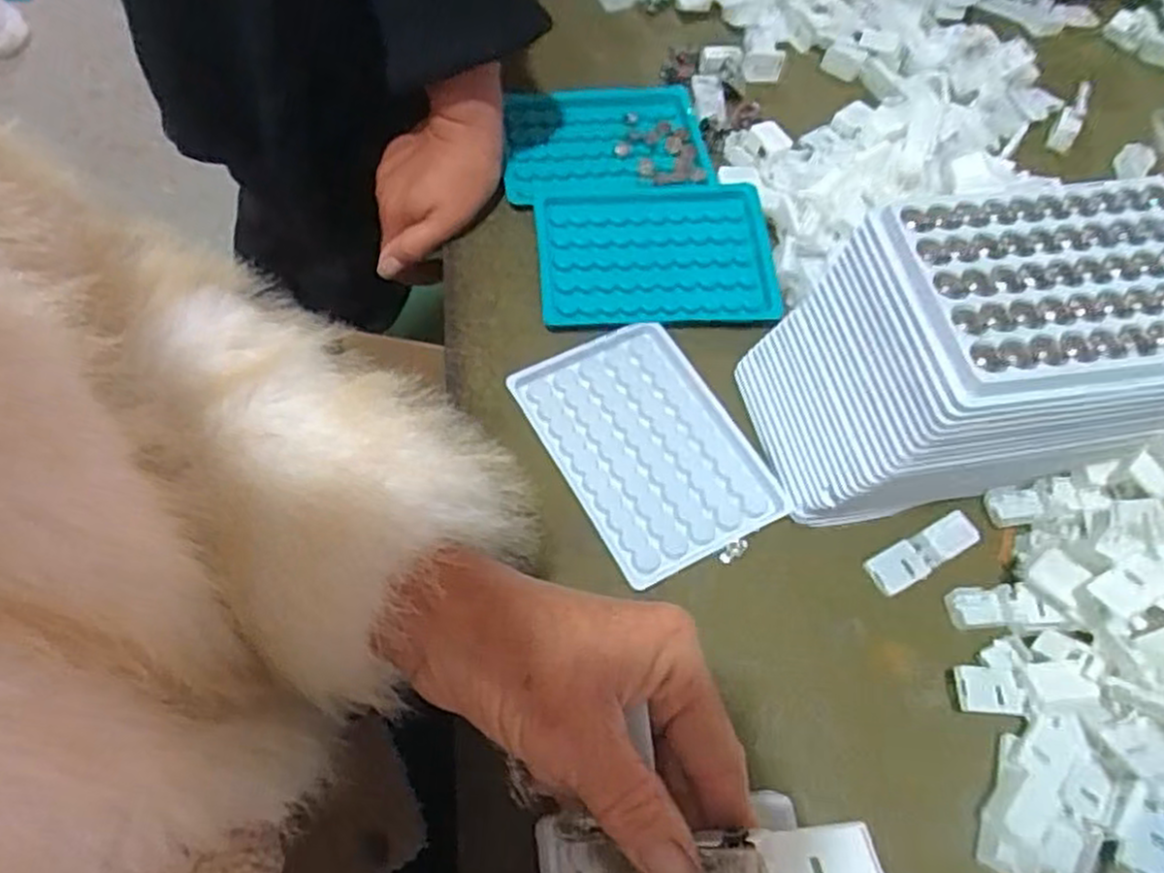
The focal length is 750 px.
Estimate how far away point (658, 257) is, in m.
0.434
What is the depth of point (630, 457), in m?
0.382
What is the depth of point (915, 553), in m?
0.362
